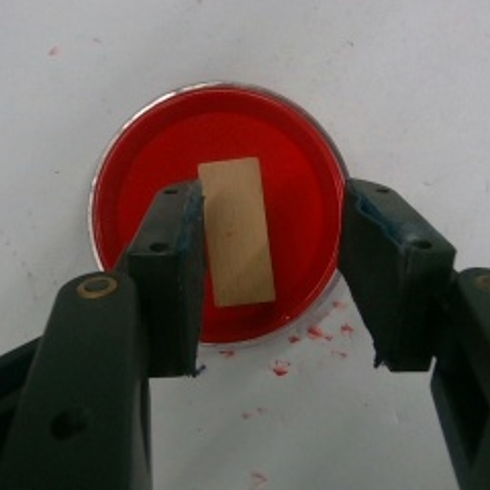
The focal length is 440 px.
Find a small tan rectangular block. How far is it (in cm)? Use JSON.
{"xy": [237, 231], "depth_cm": 10.5}
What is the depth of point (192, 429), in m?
0.146
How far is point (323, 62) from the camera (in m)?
0.143
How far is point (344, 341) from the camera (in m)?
0.143
